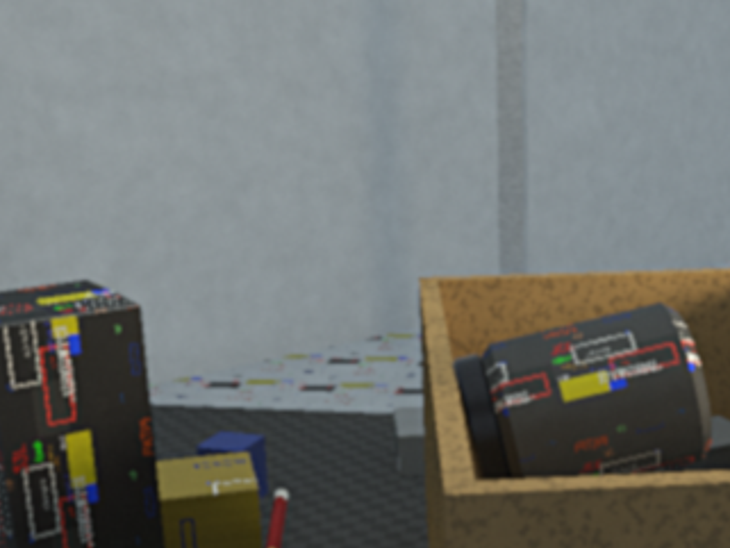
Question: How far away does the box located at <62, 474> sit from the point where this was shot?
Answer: That's 23.3 in.

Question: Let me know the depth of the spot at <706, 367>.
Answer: Roughly 31.9 in.

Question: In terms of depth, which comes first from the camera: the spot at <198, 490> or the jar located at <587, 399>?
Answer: the jar located at <587, 399>

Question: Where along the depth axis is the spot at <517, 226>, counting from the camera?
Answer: It's 108.1 in away.

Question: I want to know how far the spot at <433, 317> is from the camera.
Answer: It's 27.8 in away.

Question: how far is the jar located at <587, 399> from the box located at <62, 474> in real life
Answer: It's about 9.8 in.

